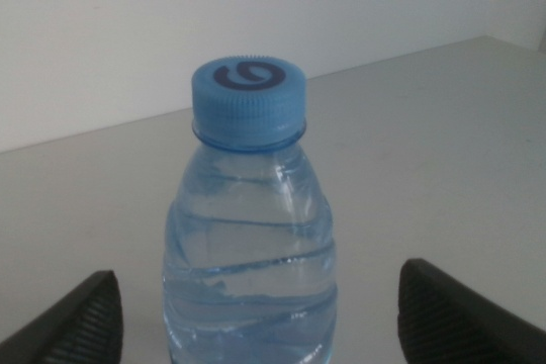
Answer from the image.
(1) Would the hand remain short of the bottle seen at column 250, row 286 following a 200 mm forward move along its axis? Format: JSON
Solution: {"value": false}
